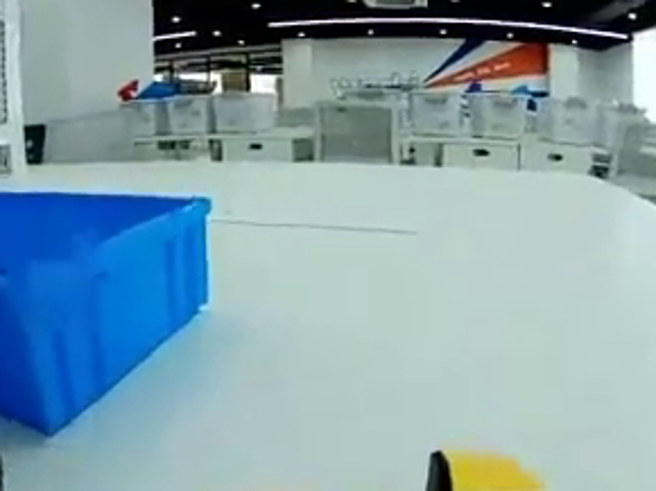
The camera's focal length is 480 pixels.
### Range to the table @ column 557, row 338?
Looks like 27.3 centimetres.

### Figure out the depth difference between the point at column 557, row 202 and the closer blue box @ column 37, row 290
About 54.5 centimetres.

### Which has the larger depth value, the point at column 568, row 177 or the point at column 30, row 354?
The point at column 568, row 177 is further away.

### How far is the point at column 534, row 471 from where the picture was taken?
I'd say 16.3 centimetres.

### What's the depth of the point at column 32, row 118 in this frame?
Maybe 237.5 centimetres.

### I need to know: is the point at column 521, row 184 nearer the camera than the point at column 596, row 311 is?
nope

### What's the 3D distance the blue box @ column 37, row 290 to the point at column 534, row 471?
Best guess: 20.3 centimetres.

